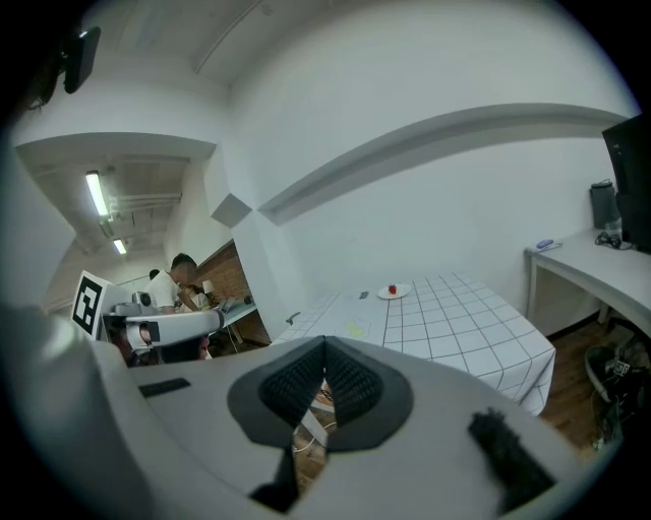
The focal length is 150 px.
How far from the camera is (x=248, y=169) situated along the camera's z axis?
105.1cm

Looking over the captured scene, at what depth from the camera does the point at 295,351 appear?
89 mm

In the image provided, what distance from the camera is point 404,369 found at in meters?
0.06

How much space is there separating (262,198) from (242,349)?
200.8cm

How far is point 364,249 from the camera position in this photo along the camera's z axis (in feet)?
3.04

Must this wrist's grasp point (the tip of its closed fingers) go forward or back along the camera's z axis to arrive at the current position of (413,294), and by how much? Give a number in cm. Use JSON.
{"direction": "forward", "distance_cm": 44.4}

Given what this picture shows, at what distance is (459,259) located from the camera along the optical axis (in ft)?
2.24

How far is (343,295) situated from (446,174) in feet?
2.80

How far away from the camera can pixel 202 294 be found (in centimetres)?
186.2

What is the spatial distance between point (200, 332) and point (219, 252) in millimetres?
2017

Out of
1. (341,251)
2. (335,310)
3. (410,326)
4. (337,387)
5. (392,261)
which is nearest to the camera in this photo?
(337,387)

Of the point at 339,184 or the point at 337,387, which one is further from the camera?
the point at 339,184

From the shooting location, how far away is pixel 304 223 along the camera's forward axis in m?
1.09

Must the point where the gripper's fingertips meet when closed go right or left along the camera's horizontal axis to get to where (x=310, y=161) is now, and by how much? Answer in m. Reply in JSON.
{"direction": "left", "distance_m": 0.089}

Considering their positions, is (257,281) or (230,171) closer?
(230,171)

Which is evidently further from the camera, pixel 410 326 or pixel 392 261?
pixel 392 261

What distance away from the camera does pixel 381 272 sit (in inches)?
35.63

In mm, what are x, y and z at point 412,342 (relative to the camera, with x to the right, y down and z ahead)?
(201, 198, 309)

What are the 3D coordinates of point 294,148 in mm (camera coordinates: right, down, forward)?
(-207, -696, 837)

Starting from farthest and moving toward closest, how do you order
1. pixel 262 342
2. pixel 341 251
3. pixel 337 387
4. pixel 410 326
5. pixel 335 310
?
pixel 262 342 > pixel 341 251 > pixel 335 310 > pixel 410 326 > pixel 337 387

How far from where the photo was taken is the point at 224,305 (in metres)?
1.41

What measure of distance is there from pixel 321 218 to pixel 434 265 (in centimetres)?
75.4

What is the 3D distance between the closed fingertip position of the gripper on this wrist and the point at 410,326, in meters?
0.38

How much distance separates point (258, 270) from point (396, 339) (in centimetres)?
109.9

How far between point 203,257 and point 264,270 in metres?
1.46

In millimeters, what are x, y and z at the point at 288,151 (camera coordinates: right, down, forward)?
(-252, -694, 860)

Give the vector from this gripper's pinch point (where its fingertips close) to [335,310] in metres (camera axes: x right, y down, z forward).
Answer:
(0.041, 0.171, 0.541)
